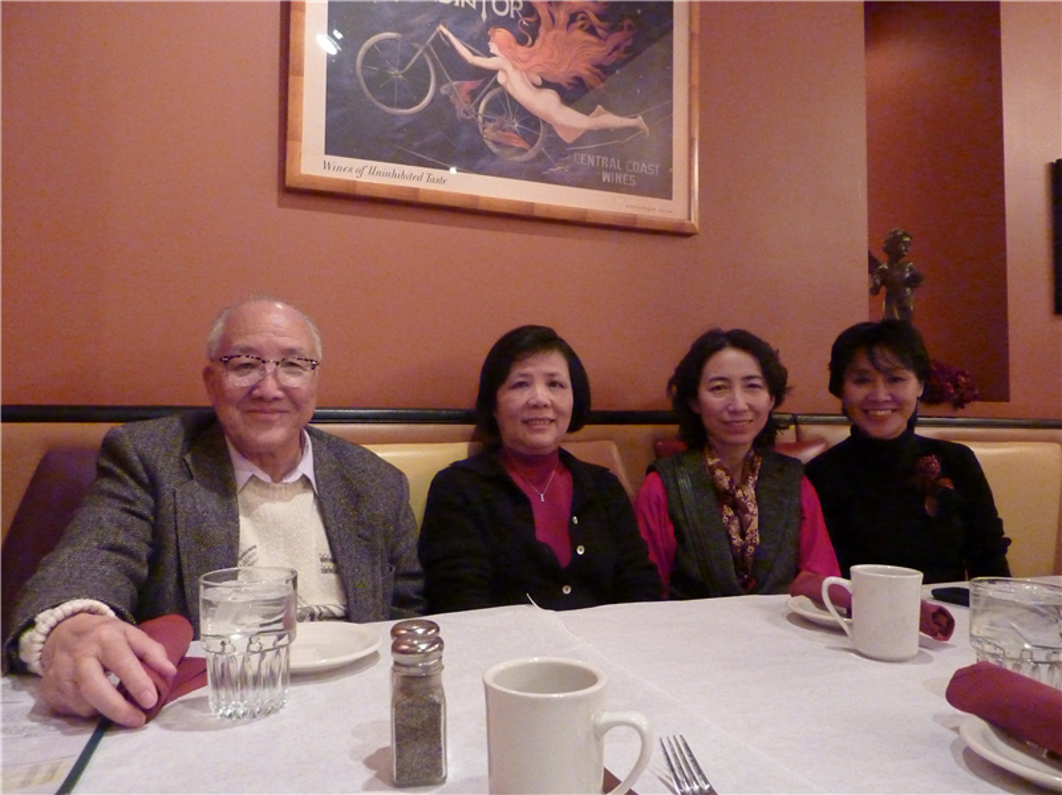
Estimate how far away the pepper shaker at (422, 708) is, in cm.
57.3
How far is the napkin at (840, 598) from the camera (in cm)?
98.0
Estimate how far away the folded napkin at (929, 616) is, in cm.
98.0
